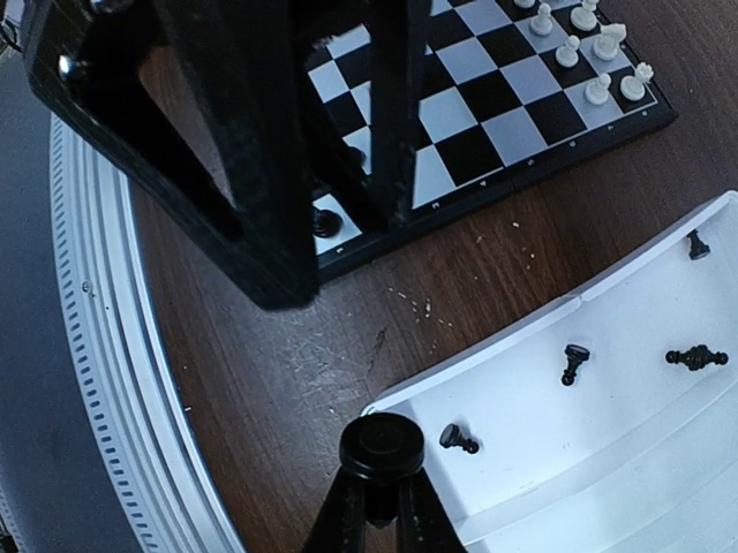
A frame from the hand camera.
### Find the distance between the surface at 498,524 and the camera. A rough figure will do.
190mm

### Report the depth value at the surface at 419,234. A rough figure will do.
232mm

### Using depth, how far is the surface at 419,234 from the surface at 454,387? A rough figure will do.
95mm

